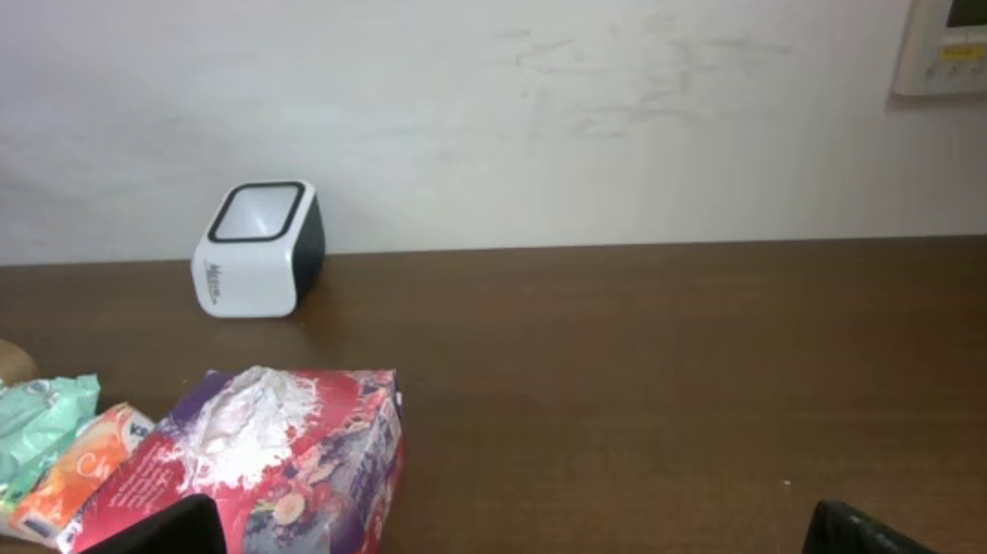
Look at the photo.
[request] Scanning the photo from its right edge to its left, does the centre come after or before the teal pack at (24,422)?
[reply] before
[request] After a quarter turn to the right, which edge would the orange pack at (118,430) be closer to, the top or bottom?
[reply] top
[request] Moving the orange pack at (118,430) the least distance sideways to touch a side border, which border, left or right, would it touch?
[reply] left
